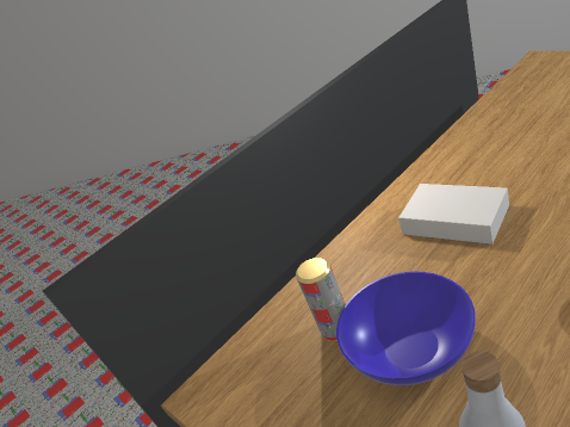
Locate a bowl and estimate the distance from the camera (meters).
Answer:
(407, 327), 0.772 meters

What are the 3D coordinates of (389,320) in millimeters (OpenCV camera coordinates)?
(161, 164, 788)

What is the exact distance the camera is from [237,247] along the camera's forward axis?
109.7 cm

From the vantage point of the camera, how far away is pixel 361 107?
1.27 meters

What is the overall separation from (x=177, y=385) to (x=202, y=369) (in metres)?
0.24

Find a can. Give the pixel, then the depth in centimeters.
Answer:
(321, 295), 74.7 centimeters

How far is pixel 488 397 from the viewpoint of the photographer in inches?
16.58

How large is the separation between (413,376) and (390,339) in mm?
133

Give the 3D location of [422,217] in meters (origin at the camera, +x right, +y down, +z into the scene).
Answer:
(0.245, 0.007, 0.913)

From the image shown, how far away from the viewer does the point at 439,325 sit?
75.1cm

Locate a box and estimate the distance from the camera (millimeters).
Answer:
[456, 212], 892 millimeters

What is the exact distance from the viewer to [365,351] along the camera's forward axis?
75.0 centimetres

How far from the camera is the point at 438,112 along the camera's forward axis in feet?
4.89

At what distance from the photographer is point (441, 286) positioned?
758 mm

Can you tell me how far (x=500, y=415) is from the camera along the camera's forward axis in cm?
43.5

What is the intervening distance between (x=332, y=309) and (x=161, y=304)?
386 millimetres
